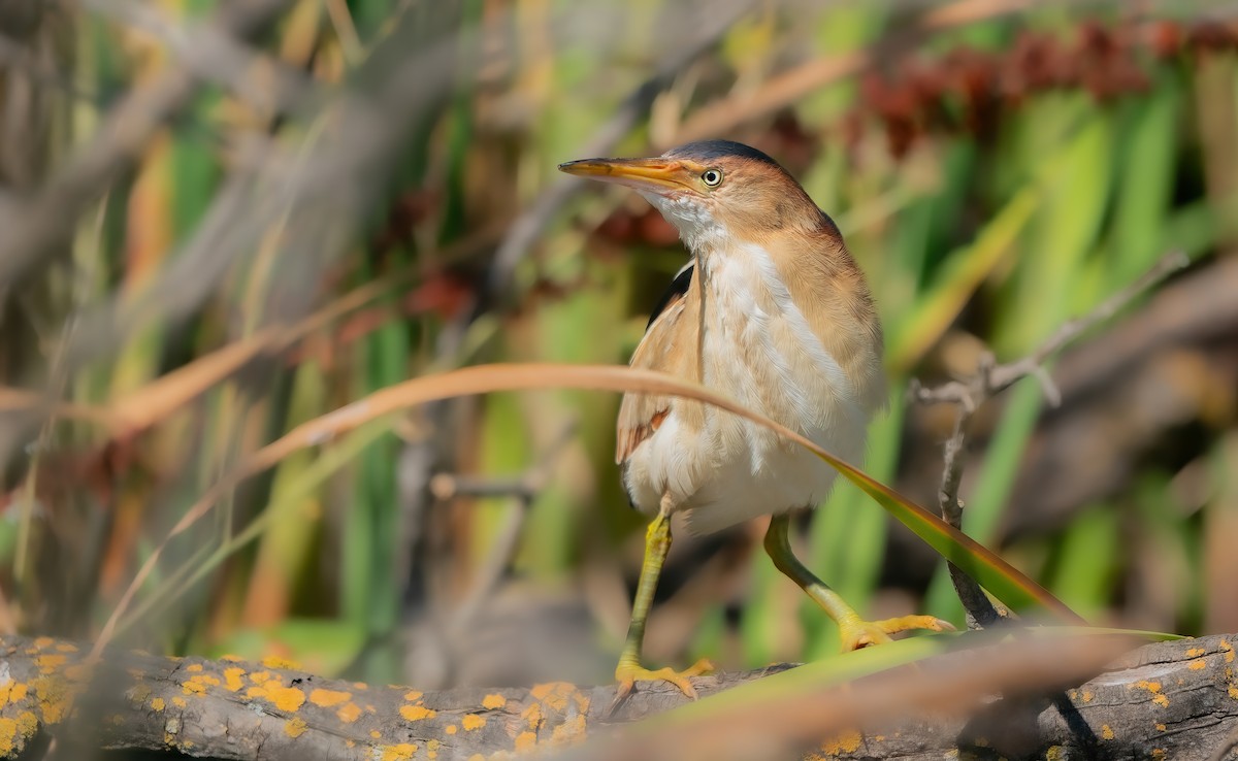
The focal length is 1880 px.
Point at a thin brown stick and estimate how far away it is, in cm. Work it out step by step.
Pixel: (996, 385)
Opposite edges: (951, 577), (1177, 252)
Size in the image = sqrt((1177 - 951)^2 + (577 - 252)^2) = 396 px
Real size ≈ 12.8 cm
Depth = focal length * real size / size in the image = 1880 * 12.8 / 396 = 60.8 cm
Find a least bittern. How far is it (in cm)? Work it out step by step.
Pixel: (751, 353)
Opposite edges: (692, 694), (742, 144)
Size in the image = sqrt((742 - 692)^2 + (694 - 144)^2) = 552 px
Real size ≈ 21.8 cm
Depth = focal length * real size / size in the image = 1880 * 21.8 / 552 = 74.2 cm
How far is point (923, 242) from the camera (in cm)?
97.7
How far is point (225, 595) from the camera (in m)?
0.966
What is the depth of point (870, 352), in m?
0.744
